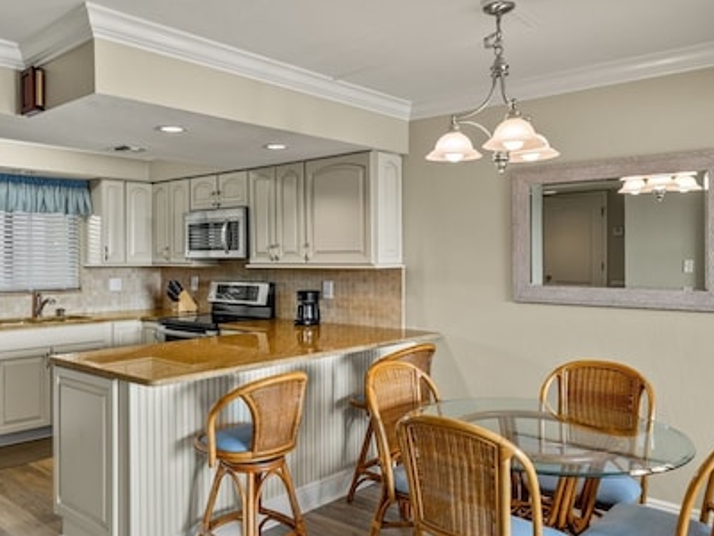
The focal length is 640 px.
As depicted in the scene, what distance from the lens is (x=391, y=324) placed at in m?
4.48

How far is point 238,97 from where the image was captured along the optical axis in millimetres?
3180

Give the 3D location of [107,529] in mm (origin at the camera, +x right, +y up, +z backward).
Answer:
(-1123, -1179, -2795)

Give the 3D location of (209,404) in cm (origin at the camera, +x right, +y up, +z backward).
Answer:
(-72, -67, -307)

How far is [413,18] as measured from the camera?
2.73m

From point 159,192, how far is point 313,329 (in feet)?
7.88

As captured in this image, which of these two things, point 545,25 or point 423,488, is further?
point 545,25

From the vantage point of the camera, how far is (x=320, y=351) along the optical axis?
3.45 meters

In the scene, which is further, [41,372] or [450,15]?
[41,372]

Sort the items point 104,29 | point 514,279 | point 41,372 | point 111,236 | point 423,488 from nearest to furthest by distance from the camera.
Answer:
point 423,488 → point 104,29 → point 514,279 → point 41,372 → point 111,236

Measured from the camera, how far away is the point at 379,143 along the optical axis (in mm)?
4138

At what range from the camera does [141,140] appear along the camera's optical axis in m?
3.62

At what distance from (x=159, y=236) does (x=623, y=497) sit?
4.46 metres

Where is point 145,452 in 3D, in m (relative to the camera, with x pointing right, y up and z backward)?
(-0.94, -0.82, -2.76)

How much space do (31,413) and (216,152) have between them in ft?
8.23

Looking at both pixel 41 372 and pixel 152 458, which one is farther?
pixel 41 372

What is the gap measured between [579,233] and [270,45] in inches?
78.8

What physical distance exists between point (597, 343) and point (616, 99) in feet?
4.39

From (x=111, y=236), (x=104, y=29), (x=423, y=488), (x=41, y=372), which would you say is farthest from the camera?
(x=111, y=236)

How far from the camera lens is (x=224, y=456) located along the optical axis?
8.78 ft

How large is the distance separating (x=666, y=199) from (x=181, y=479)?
2.80 meters

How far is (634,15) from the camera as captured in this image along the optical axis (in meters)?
2.83

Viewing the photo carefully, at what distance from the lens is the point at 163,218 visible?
19.1ft
